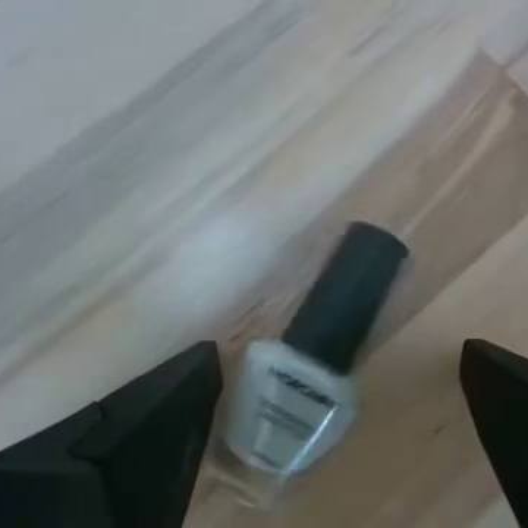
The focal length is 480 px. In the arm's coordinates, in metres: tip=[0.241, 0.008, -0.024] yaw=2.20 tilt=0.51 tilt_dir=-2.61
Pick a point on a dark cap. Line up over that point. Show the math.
Dark cap: pixel (345, 299)
Where the gripper would land: (344, 351)
Error right in the image: about 0.000 m
Error up in the image: about 0.011 m
Image right, in the arm's axes = (cos(yaw), sin(yaw)) = (cos(2.20), sin(2.20)) = (-0.589, 0.808)
Image up, in the arm's axes = (-sin(yaw), cos(yaw)) = (-0.808, -0.589)
Move = error right * image right + error up * image up = 0.000 * (-0.589, 0.808) + 0.011 * (-0.808, -0.589) = (-0.009, -0.006) m
Goal = tip + move = (0.241, 0.008) + (-0.009, -0.006) = (0.232, 0.002) m
Length of the move = sqrt((-0.009)^2 + (-0.006)^2) = 0.011 m
Lined up already (within 0.02 m)? 0.011 < 0.02, so yes
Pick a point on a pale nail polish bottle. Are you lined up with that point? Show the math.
Pale nail polish bottle: pixel (286, 418)
Where the gripper would land: (344, 351)
Error right in the image: about -0.014 m
Error up in the image: about -0.014 m
Image right, in the arm's axes = (cos(yaw), sin(yaw)) = (cos(2.20), sin(2.20)) = (-0.589, 0.808)
Image up, in the arm's axes = (-sin(yaw), cos(yaw)) = (-0.808, -0.589)
Move = error right * image right + error up * image up = -0.014 * (-0.589, 0.808) + (-0.014) * (-0.808, -0.589) = (0.020, -0.003) m
Goal = tip + move = (0.241, 0.008) + (0.020, -0.003) = (0.261, 0.005) m
Length of the move = sqrt(0.020^2 + (-0.003)^2) = 0.02022 m
Lined up (within 0.02 m)? 0.02022 >= 0.02, so no
